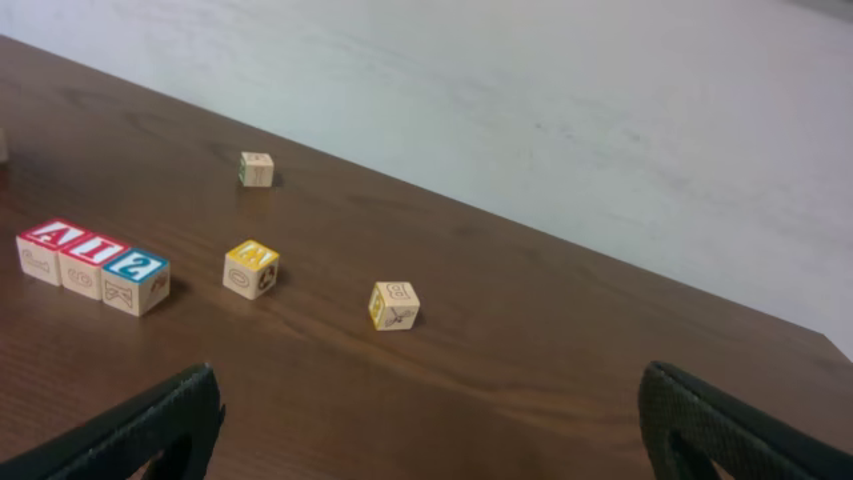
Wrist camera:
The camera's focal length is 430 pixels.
Query: Tell me how much farther the gripper must advance to line up with the block at (249, 274). I need it in centimetres. Leave out the unit.
Result: 21.6
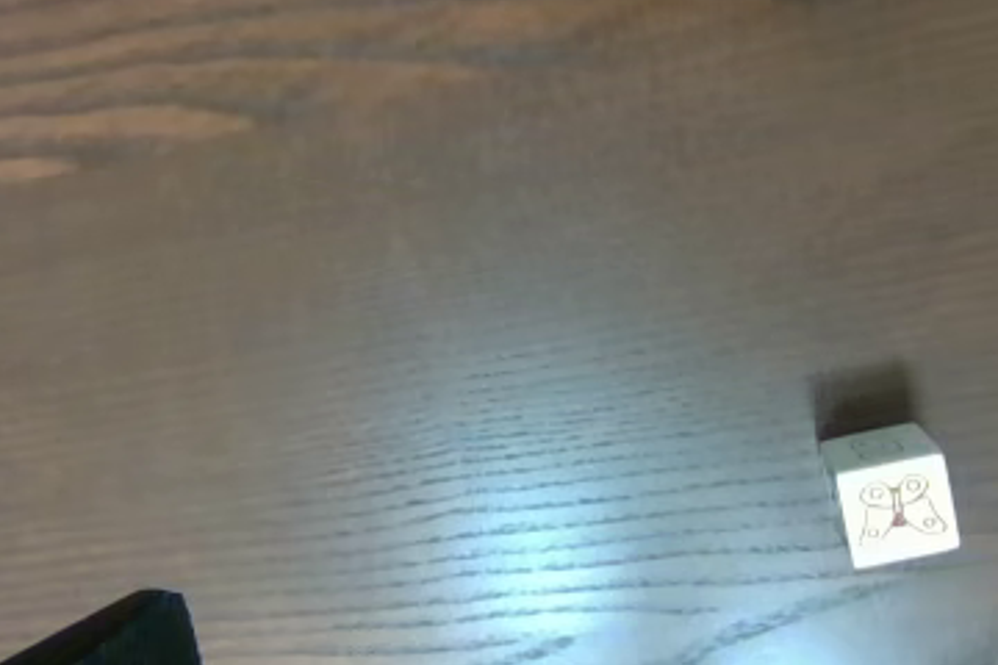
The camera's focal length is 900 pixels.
Query: Tell me how much farther the gripper must advance to line up with the block at (885, 461). I need it in centimetres. Leave out the unit.
Result: 13.5
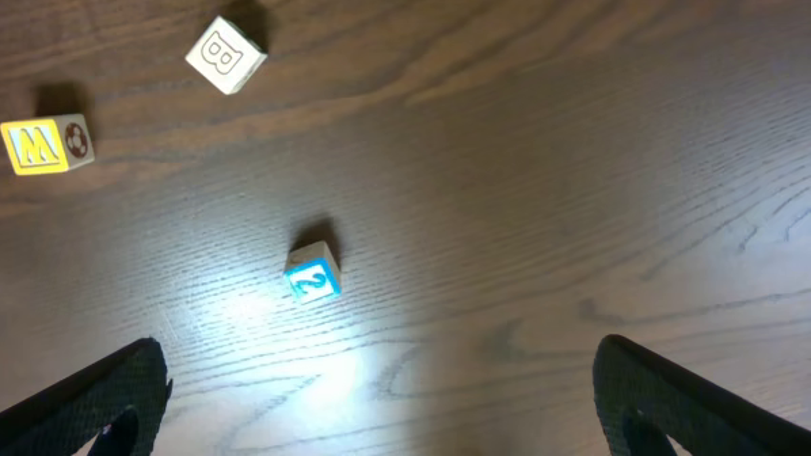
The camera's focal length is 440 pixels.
Query: Tell me how much farther the gripper must advance to line up with the block at (224, 56). I need it in centimetres. Leave out the unit.
Result: 18.1
